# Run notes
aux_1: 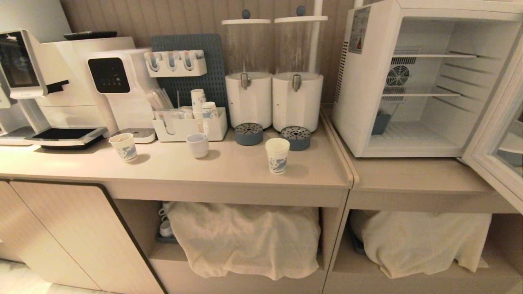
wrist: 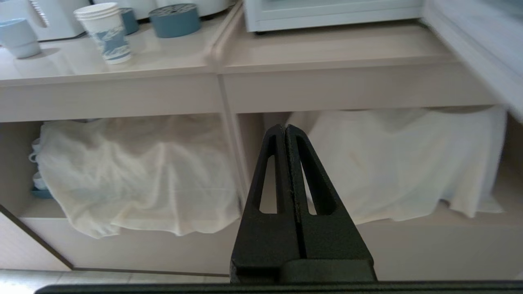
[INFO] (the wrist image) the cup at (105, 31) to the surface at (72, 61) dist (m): 0.154
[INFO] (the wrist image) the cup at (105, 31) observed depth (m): 0.493
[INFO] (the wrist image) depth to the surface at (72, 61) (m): 0.580
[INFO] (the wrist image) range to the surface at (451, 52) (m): 0.430
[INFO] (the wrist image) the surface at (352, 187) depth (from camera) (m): 0.747
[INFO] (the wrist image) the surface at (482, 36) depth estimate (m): 0.315
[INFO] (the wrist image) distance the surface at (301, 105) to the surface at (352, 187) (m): 0.350
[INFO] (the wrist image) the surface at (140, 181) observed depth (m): 0.831
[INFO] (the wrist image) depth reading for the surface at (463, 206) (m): 0.730
